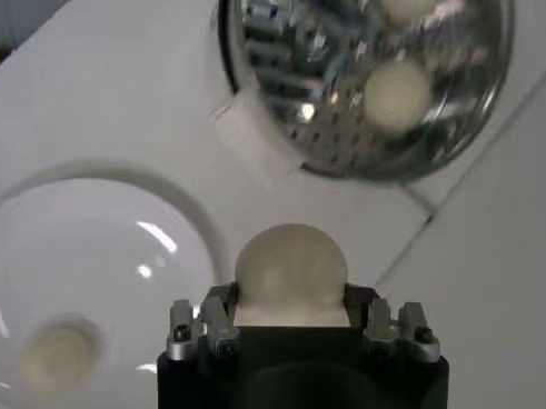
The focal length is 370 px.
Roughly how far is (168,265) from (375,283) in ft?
1.173

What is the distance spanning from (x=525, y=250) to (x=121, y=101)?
2.355ft

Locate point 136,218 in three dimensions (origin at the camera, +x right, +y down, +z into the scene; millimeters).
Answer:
(-183, 19, 487)

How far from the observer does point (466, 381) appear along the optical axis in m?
0.672

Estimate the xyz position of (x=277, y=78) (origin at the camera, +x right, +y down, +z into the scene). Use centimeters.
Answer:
(0.5, -13.5, 38.9)

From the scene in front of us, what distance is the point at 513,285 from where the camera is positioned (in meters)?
0.671

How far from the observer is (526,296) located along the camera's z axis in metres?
0.690

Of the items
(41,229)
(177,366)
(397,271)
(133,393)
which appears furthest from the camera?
(397,271)

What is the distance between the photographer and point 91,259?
48.2cm

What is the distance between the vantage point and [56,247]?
1.528 ft

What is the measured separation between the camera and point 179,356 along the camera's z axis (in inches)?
5.54

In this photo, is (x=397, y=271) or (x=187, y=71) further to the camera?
(x=397, y=271)

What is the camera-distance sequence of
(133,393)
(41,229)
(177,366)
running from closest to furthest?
(177,366) → (41,229) → (133,393)

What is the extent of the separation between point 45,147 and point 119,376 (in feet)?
1.086

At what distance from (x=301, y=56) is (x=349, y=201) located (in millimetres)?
277

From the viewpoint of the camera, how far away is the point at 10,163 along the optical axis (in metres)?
0.438

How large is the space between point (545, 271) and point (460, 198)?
0.792ft

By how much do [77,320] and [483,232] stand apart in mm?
660

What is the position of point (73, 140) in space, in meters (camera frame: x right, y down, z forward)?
(-0.251, -0.081, 0.457)

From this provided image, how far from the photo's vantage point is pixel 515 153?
63.1 cm

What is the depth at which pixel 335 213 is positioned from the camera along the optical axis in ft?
1.953

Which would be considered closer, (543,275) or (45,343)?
(45,343)
